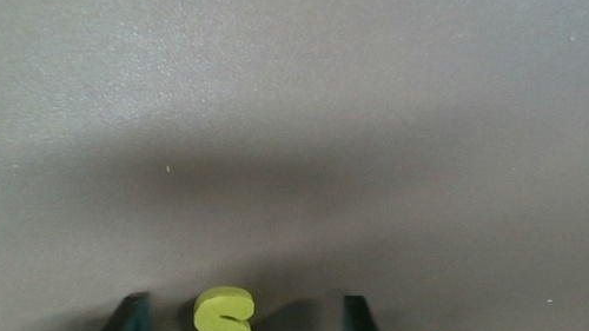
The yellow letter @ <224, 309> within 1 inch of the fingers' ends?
Yes.

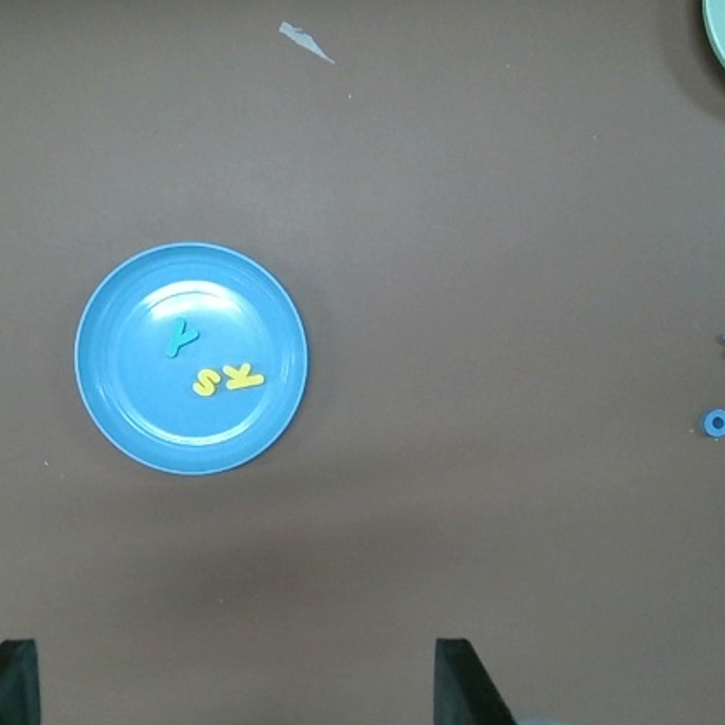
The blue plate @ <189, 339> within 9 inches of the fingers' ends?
No.

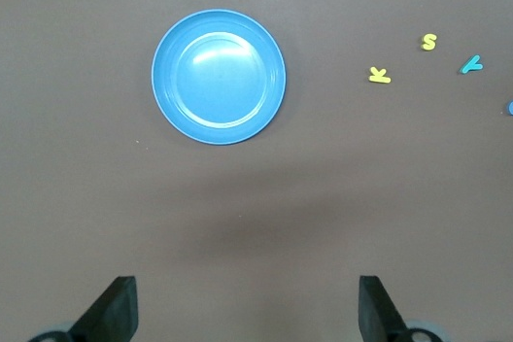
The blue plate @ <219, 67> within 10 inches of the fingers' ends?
No.

